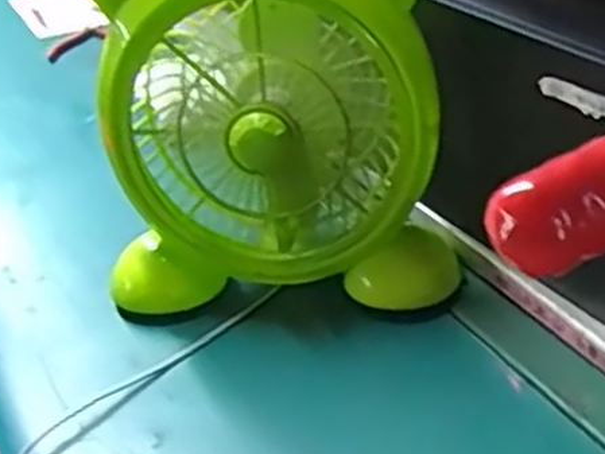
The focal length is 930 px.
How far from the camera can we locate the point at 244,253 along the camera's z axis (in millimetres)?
705

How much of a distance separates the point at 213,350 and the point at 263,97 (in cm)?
18.3

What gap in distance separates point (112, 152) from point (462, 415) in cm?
33.0

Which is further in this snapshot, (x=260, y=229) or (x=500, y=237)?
(x=260, y=229)

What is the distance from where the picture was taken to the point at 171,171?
72.4 centimetres

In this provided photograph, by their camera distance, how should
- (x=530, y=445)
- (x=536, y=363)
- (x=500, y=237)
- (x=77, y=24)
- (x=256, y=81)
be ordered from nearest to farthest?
(x=500, y=237) < (x=530, y=445) < (x=536, y=363) < (x=256, y=81) < (x=77, y=24)

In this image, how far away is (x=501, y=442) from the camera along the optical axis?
1.846 feet

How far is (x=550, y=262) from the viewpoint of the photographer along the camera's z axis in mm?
151

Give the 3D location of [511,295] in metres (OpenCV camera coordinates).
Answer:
(0.155, 0.051, 0.680)

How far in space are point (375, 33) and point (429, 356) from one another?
22.7 centimetres

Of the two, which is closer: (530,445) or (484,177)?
(530,445)

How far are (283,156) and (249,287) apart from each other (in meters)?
0.117

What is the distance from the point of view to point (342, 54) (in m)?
0.737

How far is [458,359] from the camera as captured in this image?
24.64 inches

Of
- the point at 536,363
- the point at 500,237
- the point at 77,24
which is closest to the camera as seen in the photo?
the point at 500,237

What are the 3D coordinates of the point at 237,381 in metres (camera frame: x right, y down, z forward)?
(-0.043, 0.105, 0.634)

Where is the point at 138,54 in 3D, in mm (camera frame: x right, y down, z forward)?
(-111, -117, 636)

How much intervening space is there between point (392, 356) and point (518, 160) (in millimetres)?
181

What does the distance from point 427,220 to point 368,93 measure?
11.4cm

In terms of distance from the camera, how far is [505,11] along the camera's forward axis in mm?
638

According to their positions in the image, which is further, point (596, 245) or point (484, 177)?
point (484, 177)

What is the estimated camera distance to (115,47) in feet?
2.183

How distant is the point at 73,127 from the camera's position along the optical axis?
1017mm
